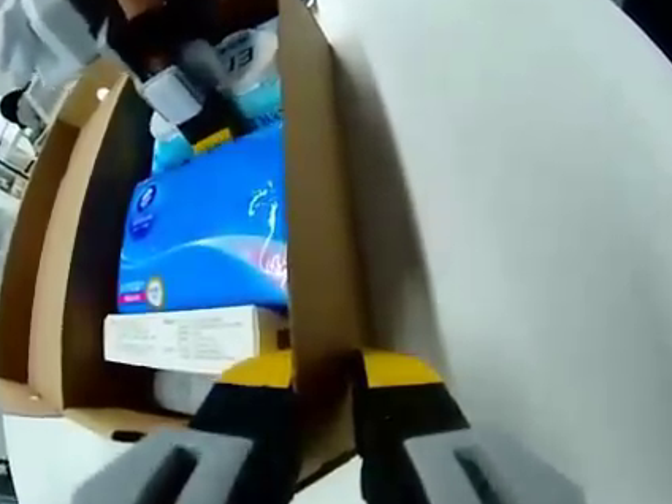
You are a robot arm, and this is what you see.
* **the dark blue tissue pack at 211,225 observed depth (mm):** 149
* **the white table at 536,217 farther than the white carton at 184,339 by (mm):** 21
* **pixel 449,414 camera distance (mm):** 76
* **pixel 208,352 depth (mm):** 121
